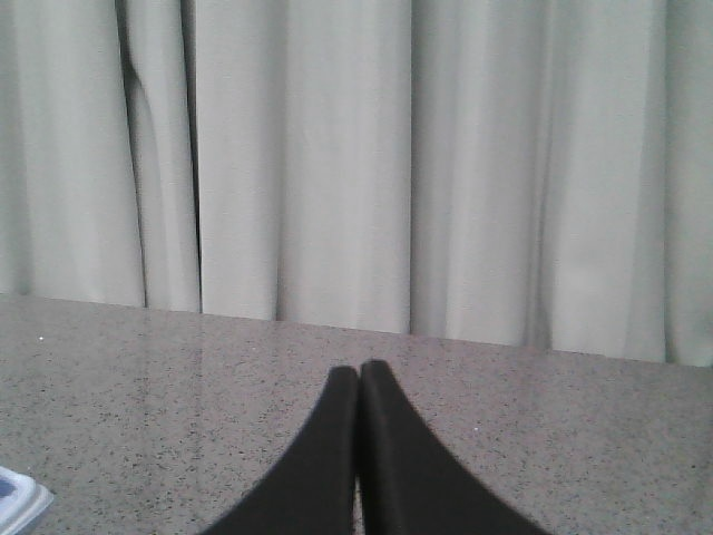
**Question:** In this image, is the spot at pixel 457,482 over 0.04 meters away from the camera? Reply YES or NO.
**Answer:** YES.

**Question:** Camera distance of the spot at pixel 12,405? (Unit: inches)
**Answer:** 18.0

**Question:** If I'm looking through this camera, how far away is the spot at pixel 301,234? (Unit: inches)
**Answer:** 26.6

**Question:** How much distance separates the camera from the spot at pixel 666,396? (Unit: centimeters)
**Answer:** 53.8

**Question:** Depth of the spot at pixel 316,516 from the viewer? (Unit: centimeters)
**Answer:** 6.4

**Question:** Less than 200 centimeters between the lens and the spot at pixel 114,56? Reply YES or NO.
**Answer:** YES.

